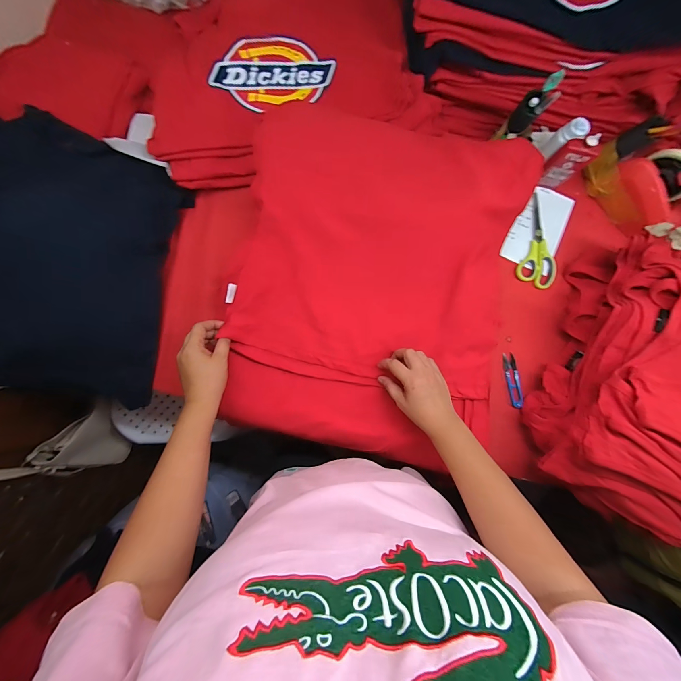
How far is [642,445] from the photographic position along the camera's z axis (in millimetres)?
436

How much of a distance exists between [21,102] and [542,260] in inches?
39.37

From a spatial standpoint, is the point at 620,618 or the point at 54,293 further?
the point at 54,293

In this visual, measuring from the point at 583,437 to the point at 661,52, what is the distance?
57.3cm

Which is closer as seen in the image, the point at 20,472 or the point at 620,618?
the point at 620,618

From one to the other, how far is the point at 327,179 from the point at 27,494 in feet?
3.195

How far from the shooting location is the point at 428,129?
0.548m

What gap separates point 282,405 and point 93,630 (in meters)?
0.335

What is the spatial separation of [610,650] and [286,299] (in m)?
0.542

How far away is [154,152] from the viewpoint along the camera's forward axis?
0.538 m

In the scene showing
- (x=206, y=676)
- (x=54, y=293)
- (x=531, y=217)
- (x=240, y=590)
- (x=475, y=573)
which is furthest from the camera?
(x=531, y=217)

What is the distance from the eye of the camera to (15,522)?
26.34 inches

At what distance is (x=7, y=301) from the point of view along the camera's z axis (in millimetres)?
489

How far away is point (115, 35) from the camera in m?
0.585

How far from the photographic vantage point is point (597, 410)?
45.3 centimetres

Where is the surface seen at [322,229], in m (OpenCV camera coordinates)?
(-0.033, -0.198, 0.524)

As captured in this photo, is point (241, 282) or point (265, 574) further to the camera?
point (241, 282)

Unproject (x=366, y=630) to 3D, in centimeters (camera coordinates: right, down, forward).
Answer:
(1.7, 19.1, 19.3)

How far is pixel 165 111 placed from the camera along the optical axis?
524mm

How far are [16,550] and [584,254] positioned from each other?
137.7cm

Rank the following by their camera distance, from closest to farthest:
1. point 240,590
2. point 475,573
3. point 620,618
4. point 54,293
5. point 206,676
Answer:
point 206,676
point 240,590
point 475,573
point 620,618
point 54,293

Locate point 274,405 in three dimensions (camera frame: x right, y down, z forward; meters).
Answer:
(-0.119, 0.118, 0.530)

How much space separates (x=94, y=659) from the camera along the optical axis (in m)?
0.208
